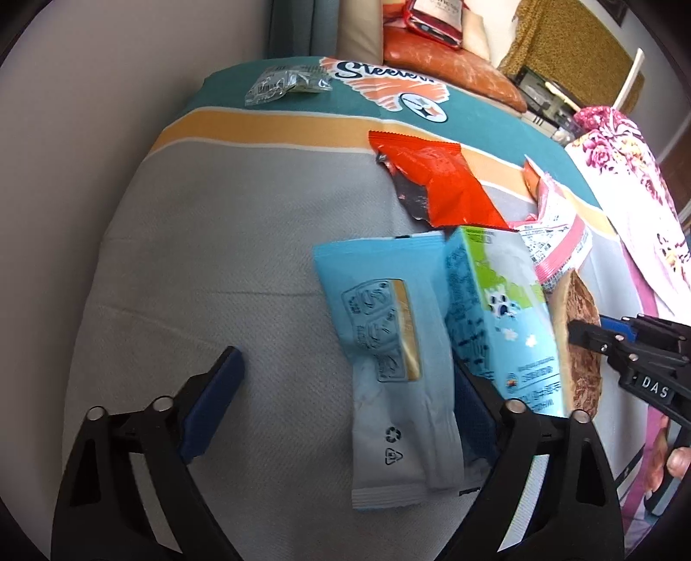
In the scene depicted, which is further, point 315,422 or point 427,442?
point 315,422

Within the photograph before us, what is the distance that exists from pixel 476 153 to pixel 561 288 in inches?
6.72

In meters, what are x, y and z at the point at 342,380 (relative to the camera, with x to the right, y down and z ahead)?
(0.002, 0.047, 0.119)

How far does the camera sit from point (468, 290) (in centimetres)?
11.2

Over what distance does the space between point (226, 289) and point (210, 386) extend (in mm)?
60

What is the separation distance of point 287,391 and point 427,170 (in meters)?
0.151

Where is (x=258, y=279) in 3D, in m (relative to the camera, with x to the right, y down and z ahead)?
(-0.042, -0.001, 0.134)

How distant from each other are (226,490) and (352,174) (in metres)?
0.204

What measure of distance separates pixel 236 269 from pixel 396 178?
0.119 meters

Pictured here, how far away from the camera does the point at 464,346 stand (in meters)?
0.110

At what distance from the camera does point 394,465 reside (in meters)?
0.078

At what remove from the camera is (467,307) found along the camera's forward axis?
0.365 ft

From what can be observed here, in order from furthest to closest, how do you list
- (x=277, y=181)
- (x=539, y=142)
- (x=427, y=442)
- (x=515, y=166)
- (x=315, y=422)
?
1. (x=539, y=142)
2. (x=515, y=166)
3. (x=277, y=181)
4. (x=315, y=422)
5. (x=427, y=442)

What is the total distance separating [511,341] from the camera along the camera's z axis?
100 millimetres

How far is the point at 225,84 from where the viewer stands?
21.8cm

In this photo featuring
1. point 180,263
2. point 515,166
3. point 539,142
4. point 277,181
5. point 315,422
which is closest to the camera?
point 315,422

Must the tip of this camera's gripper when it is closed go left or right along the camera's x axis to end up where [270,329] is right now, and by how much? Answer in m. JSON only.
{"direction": "left", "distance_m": 0.033}

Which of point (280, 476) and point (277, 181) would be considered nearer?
point (280, 476)

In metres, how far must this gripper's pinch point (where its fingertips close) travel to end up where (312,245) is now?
0.058

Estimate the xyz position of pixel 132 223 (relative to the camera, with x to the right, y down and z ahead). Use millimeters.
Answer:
(-138, -39, 136)

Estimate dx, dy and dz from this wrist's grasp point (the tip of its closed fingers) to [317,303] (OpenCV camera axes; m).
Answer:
(-0.010, -0.024, 0.003)

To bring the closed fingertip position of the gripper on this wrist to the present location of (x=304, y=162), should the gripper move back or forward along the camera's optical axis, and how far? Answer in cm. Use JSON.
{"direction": "forward", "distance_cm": 4.3}

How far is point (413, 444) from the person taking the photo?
0.261ft

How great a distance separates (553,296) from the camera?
11.5cm

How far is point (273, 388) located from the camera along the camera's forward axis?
0.371ft

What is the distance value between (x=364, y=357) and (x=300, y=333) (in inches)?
1.37

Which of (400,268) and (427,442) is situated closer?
(427,442)
